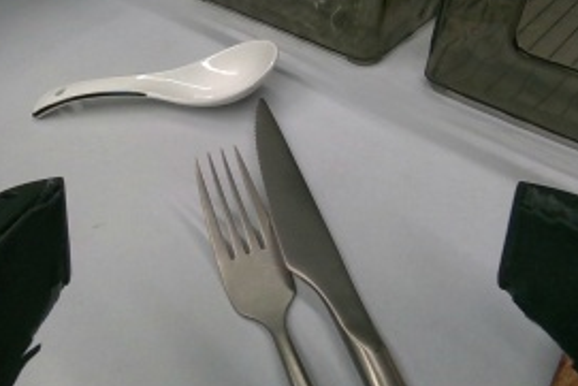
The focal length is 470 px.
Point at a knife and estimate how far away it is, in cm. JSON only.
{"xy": [314, 259], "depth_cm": 16.2}
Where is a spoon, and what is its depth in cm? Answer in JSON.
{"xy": [207, 84], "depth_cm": 22.9}
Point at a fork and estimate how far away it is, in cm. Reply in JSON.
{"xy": [257, 278], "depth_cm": 16.1}
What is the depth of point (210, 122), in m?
0.23
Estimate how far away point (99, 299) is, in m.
0.17
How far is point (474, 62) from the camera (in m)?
0.20
